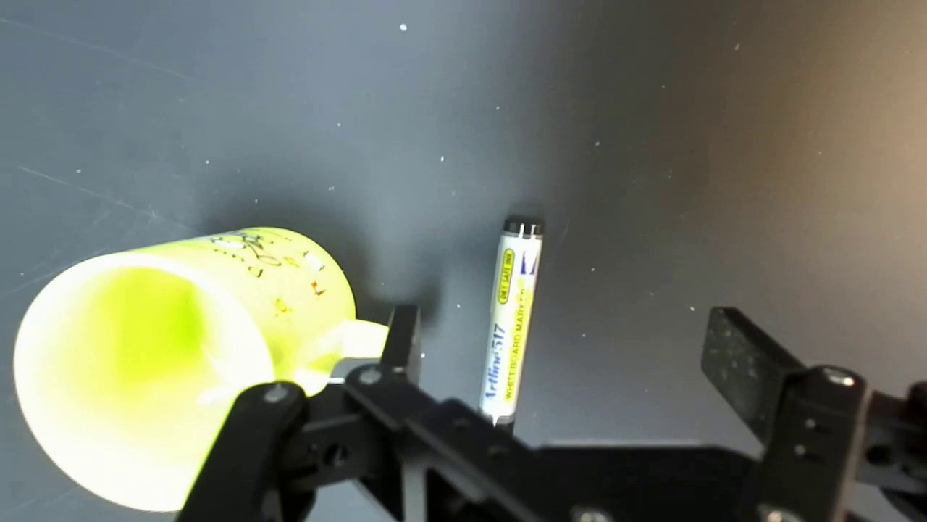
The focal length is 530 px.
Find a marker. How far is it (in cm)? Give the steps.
Location: (512, 320)
Endpoints: (490, 318), (529, 324)
Span in pixels = √((529 - 490)² + (324 - 318)²) = 39 px
Actual span ≈ 1.8 cm
Depth = focal length × actual span / span in pixels = 530 × 1.8 / 39 = 24.5 cm
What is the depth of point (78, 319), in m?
0.179
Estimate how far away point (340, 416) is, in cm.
11.2
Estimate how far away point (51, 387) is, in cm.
17.7
